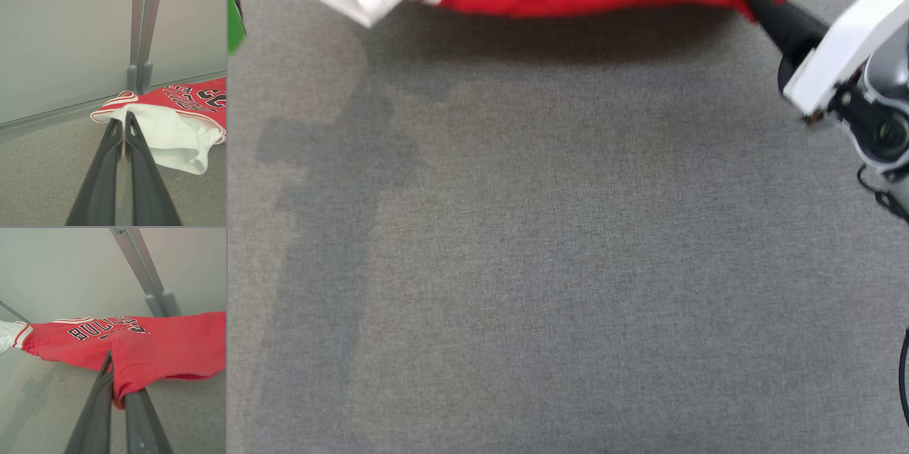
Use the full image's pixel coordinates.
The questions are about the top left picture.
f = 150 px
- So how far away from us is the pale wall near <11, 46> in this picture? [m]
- 0.411 m
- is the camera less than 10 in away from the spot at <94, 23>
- No
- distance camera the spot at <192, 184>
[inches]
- 10.2 in
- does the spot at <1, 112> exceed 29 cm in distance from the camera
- Yes
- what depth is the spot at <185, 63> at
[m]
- 0.611 m
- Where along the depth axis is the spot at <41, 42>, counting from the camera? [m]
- 0.421 m
